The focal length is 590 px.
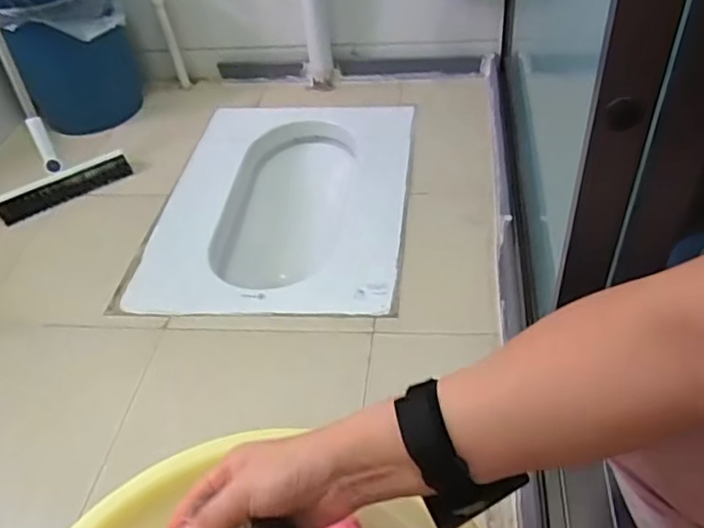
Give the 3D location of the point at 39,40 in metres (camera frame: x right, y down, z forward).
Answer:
(-0.551, -0.396, 1.089)

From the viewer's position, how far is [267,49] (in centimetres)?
131.0

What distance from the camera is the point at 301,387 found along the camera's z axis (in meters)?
0.760

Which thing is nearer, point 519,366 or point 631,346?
point 631,346

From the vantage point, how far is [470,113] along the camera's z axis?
4.285 ft

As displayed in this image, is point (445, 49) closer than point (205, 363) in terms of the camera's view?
No

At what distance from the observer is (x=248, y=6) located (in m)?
1.215

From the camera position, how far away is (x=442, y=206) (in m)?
0.981

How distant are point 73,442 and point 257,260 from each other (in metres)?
0.488

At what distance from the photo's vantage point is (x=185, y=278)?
0.923 meters

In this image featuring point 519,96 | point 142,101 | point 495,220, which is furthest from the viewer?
point 142,101

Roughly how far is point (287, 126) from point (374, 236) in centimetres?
29.2

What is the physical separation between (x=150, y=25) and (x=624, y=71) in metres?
1.033

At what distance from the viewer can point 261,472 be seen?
365mm

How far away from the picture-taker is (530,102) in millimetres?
1185

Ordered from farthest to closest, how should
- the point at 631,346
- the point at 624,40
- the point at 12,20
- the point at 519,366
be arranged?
the point at 12,20 > the point at 624,40 > the point at 519,366 > the point at 631,346

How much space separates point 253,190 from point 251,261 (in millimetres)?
151

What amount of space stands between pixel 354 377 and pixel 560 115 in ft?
2.123

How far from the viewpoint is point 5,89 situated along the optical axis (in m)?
1.189

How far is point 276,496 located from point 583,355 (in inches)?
7.83

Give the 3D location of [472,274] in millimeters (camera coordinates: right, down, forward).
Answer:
(181, 16, 873)

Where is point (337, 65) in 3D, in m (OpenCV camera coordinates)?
(-0.030, -0.437, 1.305)

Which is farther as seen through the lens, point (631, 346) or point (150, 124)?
point (150, 124)
